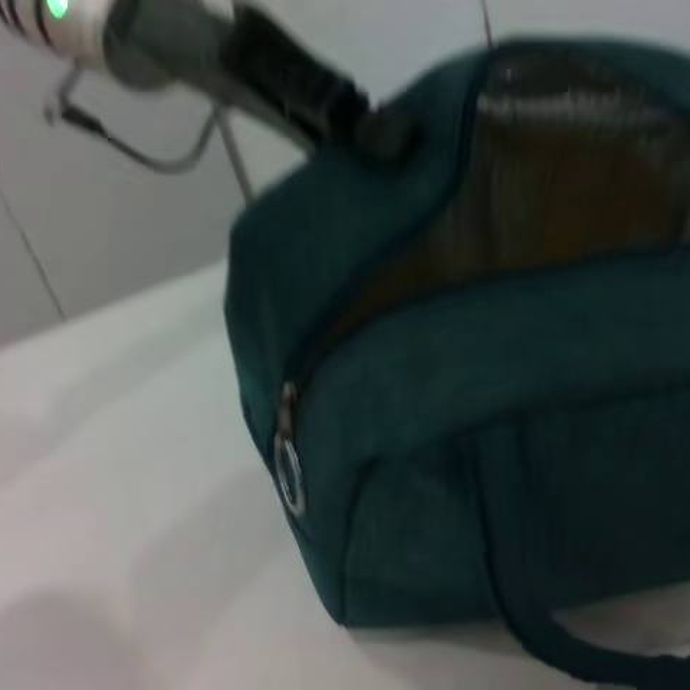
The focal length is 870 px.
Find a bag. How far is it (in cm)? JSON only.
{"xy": [538, 348], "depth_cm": 26.2}
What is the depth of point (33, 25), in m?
0.400
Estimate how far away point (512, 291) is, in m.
0.272
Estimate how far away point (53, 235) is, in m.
1.437
